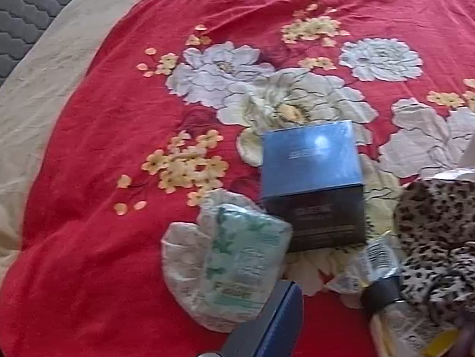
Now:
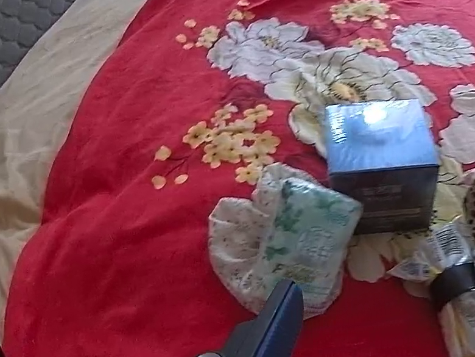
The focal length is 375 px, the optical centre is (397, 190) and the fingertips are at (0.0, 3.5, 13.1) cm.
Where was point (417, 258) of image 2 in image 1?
[348, 272]
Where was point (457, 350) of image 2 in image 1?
out of view
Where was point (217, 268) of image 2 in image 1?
[170, 287]
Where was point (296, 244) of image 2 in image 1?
[232, 264]
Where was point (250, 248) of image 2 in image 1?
[197, 267]
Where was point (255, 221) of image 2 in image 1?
[200, 244]
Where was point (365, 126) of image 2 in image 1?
[296, 150]
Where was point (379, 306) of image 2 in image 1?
[316, 317]
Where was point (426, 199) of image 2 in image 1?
[358, 216]
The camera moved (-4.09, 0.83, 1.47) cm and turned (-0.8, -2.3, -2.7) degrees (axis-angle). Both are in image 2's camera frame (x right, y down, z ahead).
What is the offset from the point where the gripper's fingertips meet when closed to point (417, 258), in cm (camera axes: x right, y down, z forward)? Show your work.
In image 1: (348, 272)
Lens distortion: small
With the camera's turn undone = (348, 272) rotated by (0.8, 2.3, 2.7) degrees = (360, 264)
Disparity in x = 360 - 417 = -57 px
Pixels from centre = 360 - 397 = -37 px
Depth = (focal length * move right - pixels from centre * move ahead) / disparity = (375 * (-4.09) - (-37) * 1.47) / (-57) = (-1533.75 - (-54.39)) / (-57) = -1479.36 / (-57) = 26.0 cm
Right of the camera = (x - centre x) * depth / focal length = (417 - 397) * 26.0 / 375 = 1.4 cm
Down from the camera = (y - centre y) * depth / focal length = (258 - 190) * 26.0 / 375 = 4.7 cm
From the fingertips = (right, down, depth) - fingertips = (1.4, 4.7, 26.0) - (0.0, 3.5, 13.1) = (1.4, 1.2, 12.9) cm
Between the fingers? no
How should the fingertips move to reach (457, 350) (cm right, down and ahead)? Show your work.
In image 1: out of view, so can't triangulate
Depth by eye: about 21.7 cm
Right of the camera: about 3.8 cm
Down from the camera: about 10.0 cm
From the fingertips = (right, down, depth) - fingertips = (3.8, 10.0, 21.7) - (0.0, 3.5, 13.1) = (3.8, 6.5, 8.6) cm
Between the fingers? no
